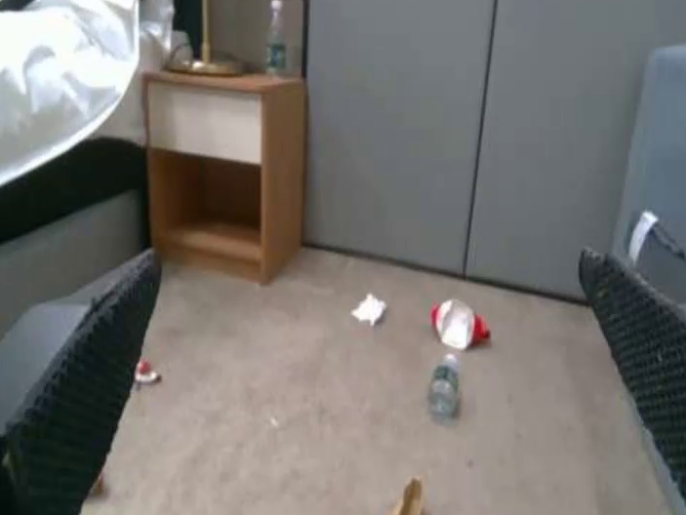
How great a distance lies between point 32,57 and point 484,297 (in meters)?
1.200

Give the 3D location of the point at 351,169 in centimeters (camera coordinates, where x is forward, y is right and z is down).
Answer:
(153.1, 2.6, -21.2)

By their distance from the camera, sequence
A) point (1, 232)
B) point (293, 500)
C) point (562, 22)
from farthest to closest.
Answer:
point (562, 22)
point (1, 232)
point (293, 500)

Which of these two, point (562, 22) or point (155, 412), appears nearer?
point (155, 412)

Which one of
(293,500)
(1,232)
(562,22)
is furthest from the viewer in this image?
(562,22)

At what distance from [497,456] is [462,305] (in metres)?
0.416

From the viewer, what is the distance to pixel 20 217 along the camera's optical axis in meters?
0.996

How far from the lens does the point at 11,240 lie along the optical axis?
3.233 ft

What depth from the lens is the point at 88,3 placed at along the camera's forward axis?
1.079 metres

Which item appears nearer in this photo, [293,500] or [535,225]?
[293,500]

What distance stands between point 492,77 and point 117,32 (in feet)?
3.200

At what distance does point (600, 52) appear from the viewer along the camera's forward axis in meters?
1.234

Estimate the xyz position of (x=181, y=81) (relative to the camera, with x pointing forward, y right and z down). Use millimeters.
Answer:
(1274, -439, -357)

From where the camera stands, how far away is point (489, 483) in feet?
2.550

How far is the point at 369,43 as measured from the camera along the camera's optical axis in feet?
4.643

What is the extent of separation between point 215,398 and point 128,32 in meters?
0.703

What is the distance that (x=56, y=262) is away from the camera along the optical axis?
1073 mm

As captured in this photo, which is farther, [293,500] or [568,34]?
[568,34]

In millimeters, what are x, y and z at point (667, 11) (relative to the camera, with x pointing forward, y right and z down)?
(1171, 785, -447)

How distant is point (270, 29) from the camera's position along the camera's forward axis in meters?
1.448

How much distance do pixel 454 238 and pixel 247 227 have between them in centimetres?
65.8

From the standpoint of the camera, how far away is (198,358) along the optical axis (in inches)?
40.62

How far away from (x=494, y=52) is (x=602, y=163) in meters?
0.367
